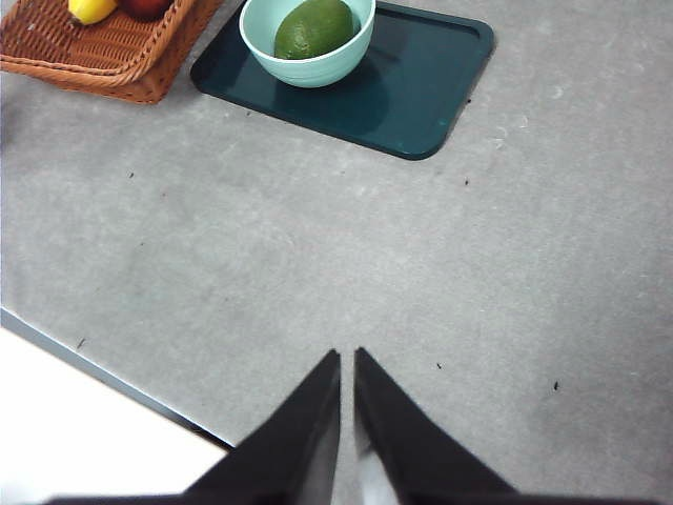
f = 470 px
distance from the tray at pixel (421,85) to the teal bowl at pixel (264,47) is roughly 14.5 centimeters
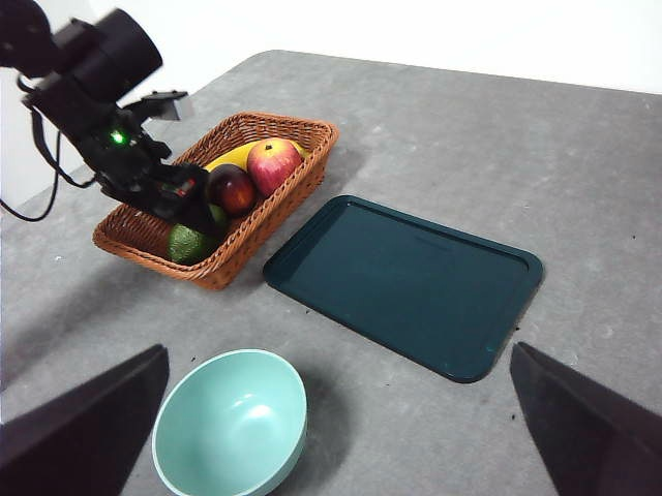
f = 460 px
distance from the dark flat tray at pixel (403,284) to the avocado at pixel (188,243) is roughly 24.6 centimeters
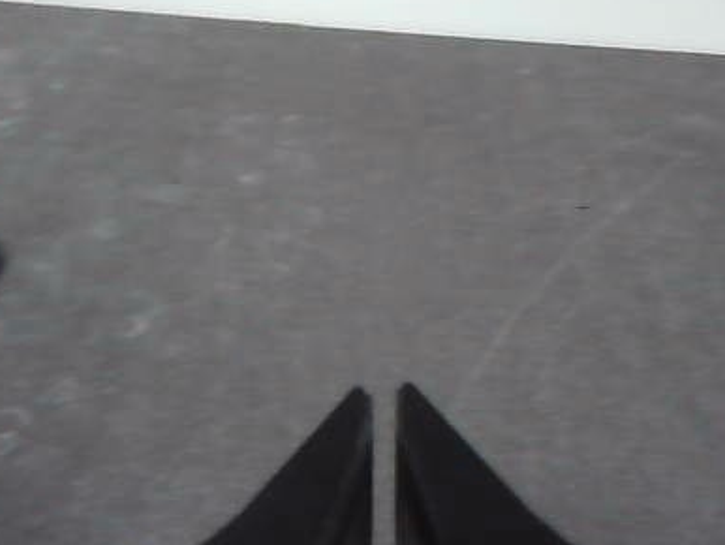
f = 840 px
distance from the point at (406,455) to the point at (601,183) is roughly 43.5 centimeters
